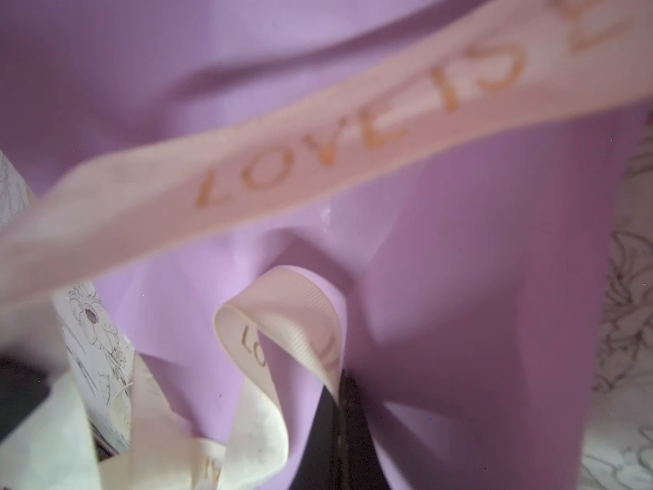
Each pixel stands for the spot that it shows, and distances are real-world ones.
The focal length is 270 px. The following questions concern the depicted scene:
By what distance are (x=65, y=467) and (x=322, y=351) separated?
77 mm

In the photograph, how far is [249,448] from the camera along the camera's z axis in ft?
0.38

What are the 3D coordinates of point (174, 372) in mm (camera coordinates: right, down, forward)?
(-78, 61, 147)

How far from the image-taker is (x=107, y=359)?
285 millimetres

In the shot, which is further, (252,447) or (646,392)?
(252,447)

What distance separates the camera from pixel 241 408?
11.2 cm

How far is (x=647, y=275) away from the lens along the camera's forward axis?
2.50 inches

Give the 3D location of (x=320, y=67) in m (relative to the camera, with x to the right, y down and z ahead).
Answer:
(-0.001, -0.036, 0.060)

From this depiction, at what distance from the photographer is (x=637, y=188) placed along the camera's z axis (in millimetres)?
60

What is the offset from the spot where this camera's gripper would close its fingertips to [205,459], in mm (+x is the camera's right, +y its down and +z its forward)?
(-66, 58, 55)

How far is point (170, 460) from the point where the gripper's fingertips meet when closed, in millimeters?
105

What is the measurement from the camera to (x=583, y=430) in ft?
0.26

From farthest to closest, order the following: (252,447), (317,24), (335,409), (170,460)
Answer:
(170,460) → (252,447) → (335,409) → (317,24)

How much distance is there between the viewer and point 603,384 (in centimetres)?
7.4

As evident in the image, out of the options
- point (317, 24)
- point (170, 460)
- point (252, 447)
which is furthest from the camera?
point (170, 460)

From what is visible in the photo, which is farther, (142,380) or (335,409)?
(142,380)

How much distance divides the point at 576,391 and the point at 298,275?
8.7 centimetres

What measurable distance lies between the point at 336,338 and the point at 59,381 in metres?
0.07

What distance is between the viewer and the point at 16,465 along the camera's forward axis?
2.91 inches

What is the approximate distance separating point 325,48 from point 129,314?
0.506 feet

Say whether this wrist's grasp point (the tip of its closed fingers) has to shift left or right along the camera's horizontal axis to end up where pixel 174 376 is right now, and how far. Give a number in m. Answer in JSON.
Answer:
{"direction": "left", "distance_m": 0.082}

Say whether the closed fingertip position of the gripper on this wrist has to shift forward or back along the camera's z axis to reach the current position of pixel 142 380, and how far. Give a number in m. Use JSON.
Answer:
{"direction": "forward", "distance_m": 0.056}

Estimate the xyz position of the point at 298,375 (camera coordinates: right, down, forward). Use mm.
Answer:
(-10, 44, 100)

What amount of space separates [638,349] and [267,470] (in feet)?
0.42

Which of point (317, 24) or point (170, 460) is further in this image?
point (170, 460)

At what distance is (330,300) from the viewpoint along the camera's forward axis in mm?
92

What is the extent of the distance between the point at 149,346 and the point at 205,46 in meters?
0.14
